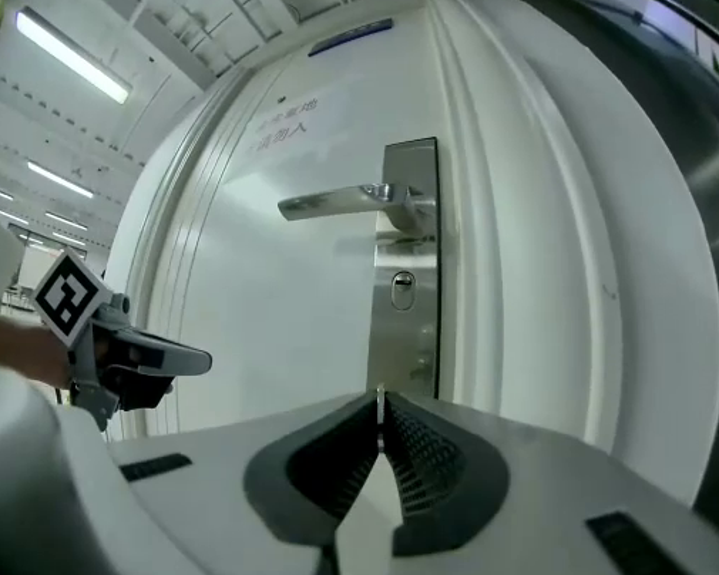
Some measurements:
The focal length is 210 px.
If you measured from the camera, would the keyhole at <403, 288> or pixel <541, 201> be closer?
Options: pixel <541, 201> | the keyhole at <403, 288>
pixel <541, 201>
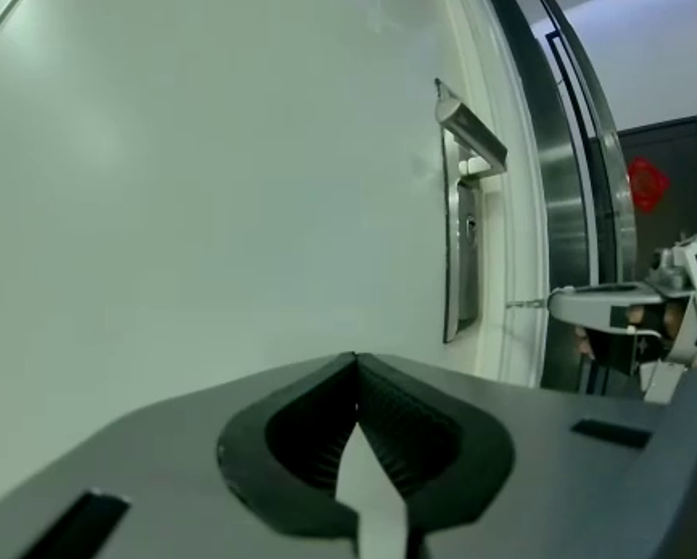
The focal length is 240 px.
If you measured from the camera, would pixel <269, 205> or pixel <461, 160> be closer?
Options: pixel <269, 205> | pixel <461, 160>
pixel <269, 205>
